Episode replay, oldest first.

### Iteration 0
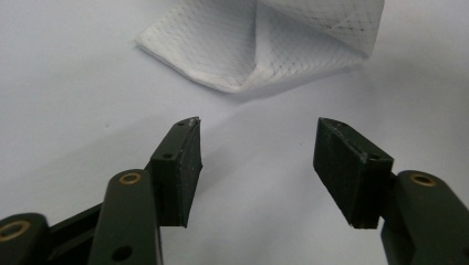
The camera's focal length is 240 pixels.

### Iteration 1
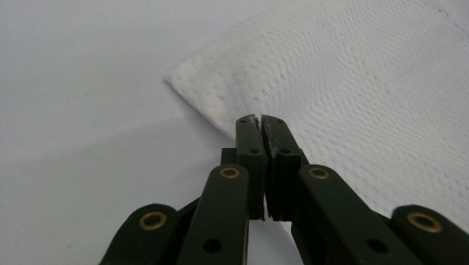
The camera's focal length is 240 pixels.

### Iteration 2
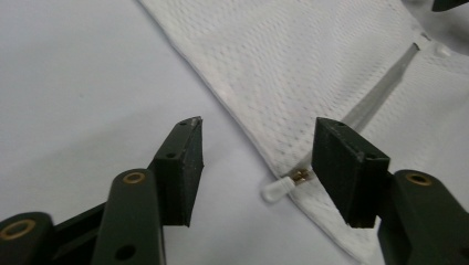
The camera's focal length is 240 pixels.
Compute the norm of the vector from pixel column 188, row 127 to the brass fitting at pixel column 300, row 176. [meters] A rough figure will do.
about 0.09m

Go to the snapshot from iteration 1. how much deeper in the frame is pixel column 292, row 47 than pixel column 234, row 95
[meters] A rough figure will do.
about 0.03m

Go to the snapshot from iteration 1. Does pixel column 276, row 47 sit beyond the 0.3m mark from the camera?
no

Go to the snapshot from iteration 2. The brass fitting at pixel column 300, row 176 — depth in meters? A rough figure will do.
about 0.16m

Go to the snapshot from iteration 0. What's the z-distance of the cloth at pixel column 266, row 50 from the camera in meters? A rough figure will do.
about 0.18m

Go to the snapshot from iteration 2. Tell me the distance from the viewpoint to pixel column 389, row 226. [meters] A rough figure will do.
about 0.07m

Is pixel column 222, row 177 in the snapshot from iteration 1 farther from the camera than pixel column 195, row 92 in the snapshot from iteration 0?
no

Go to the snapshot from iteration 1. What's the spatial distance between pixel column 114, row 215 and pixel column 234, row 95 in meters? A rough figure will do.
about 0.08m

